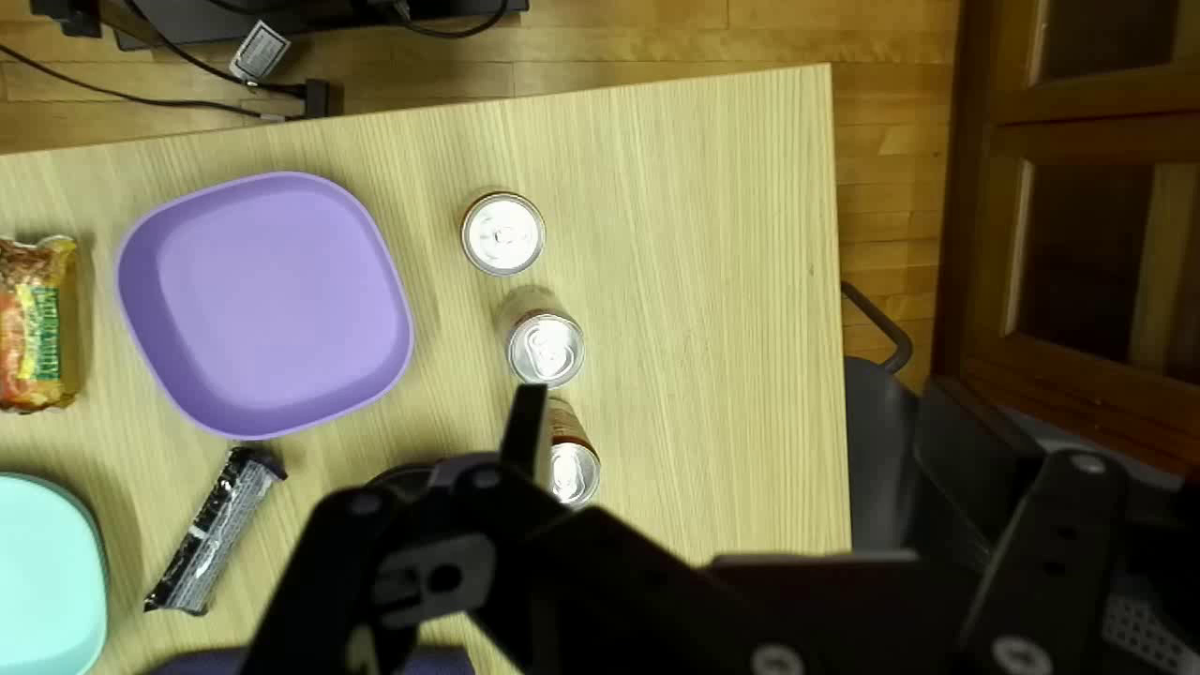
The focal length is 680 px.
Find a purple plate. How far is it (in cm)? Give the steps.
Pixel: (267, 301)
Edges: (216, 184), (313, 426)
Size in pixels = √((313 − 216)² + (426 − 184)²) = 261 px
Real size ≈ 18.7 cm
Depth = focal length × real size ÷ size in pixels = 680 × 18.7 ÷ 261 = 48.7 cm
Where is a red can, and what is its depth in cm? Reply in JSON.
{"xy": [574, 472], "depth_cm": 49.7}
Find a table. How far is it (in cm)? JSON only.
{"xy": [712, 309], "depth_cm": 60.6}
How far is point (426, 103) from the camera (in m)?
1.185
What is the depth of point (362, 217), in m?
0.515
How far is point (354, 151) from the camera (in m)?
0.513
